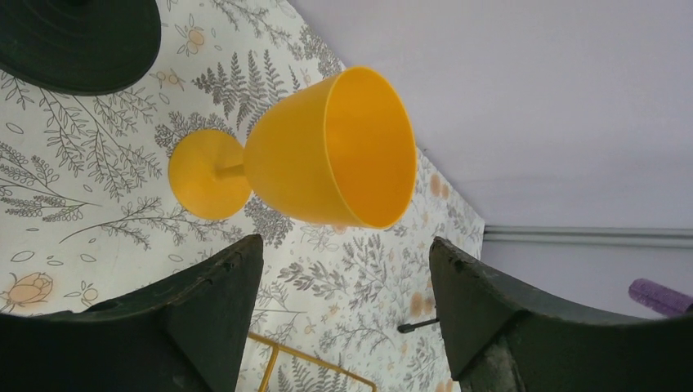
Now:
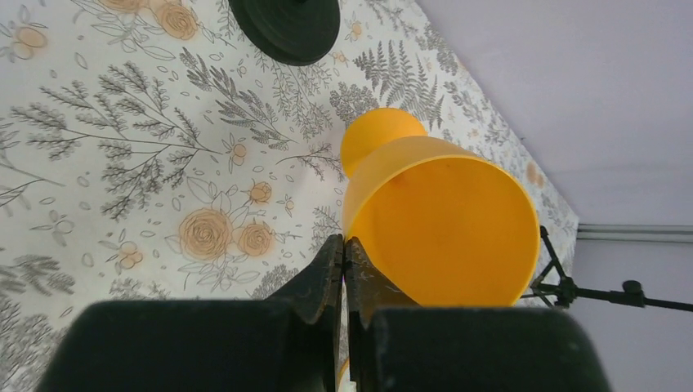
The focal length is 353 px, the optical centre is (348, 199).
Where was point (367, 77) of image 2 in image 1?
[216, 101]
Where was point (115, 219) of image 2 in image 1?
out of view
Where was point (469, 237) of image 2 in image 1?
out of view
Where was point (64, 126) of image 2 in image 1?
out of view
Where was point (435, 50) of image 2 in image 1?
[316, 59]
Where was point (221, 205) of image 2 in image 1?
out of view
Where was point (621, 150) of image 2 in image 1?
[519, 163]
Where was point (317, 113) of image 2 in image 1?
[133, 159]
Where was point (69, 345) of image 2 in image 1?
on the gripper
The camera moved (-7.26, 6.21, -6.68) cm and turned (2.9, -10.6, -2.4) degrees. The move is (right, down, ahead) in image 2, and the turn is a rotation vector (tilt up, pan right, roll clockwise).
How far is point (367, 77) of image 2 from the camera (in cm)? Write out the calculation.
Match in image 1: (216, 101)
Lens distortion: small
Corrected for the turn = (216, 101) rotated by (-2.9, 10.6, 2.4) degrees = (291, 120)
Parallax in x = 291 - 367 = -76 px
Pixels from centre = 291 - 348 = -57 px
Depth = (focal length × move right - pixels from centre × move ahead) / parallax = (353 × (-7.26) - (-57) × (-6.68)) / (-76) = (-2562.78 - 380.76) / (-76) = -2943.54 / (-76) = 38.7 cm
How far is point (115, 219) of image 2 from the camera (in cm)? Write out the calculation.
Match in image 1: out of view, so can't triangulate
Depth ≈ 22.8 cm
